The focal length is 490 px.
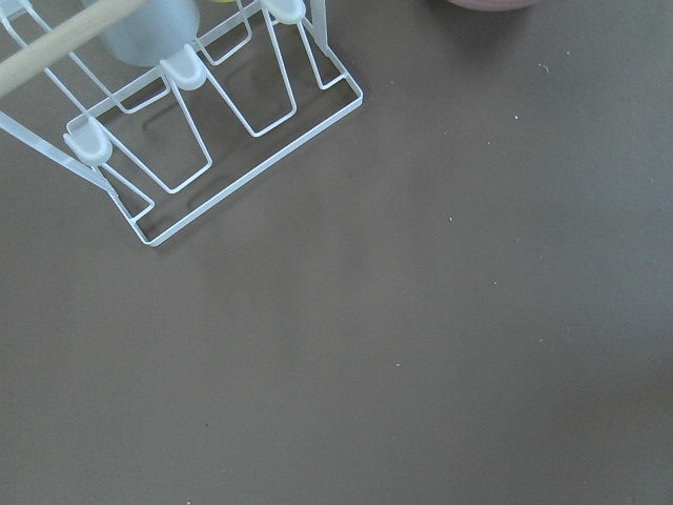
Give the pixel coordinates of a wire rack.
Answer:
(189,116)

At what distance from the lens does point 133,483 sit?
393 millimetres

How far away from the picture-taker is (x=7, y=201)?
1.394ft

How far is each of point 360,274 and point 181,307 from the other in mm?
153

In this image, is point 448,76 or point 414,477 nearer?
point 414,477

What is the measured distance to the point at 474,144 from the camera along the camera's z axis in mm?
432

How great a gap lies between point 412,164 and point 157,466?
0.330m

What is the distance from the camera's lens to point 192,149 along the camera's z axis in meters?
0.431

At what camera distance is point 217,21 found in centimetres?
44.7

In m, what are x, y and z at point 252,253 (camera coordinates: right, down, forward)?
(-0.072, -0.002, 0.419)

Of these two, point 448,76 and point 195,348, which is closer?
point 195,348

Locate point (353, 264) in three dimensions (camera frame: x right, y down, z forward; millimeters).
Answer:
(14, 8, 417)

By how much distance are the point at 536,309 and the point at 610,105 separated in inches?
7.75

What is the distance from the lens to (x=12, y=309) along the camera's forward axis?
0.412 meters

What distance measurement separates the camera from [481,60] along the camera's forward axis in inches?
17.41

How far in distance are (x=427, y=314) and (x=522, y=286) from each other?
84 millimetres

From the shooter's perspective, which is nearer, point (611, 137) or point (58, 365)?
point (58, 365)

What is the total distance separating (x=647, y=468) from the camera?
0.395 meters
